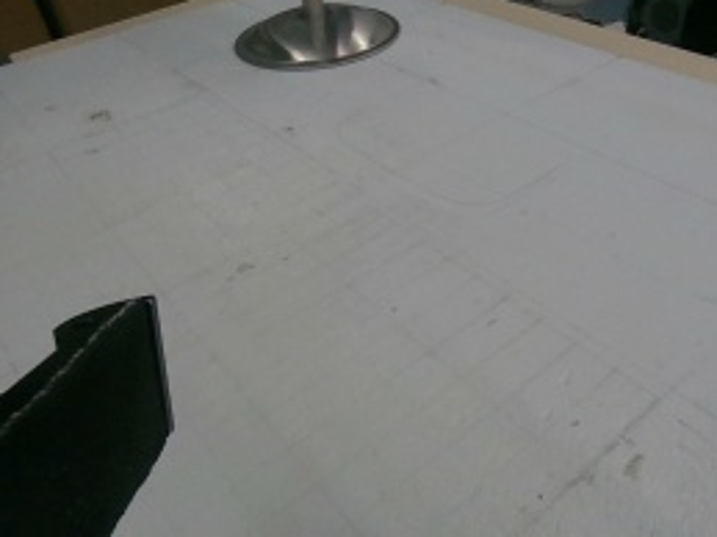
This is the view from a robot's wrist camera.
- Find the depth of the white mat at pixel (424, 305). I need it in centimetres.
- I'd say 27.5 cm.
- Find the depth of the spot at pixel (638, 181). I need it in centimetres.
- I'd say 33.2 cm.
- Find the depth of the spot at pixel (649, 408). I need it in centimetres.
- I'd say 22.0 cm.
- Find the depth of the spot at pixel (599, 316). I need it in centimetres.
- I'd say 25.8 cm.
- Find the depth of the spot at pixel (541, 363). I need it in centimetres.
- I'd say 24.2 cm.
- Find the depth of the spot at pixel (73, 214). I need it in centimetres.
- I'd say 36.8 cm.
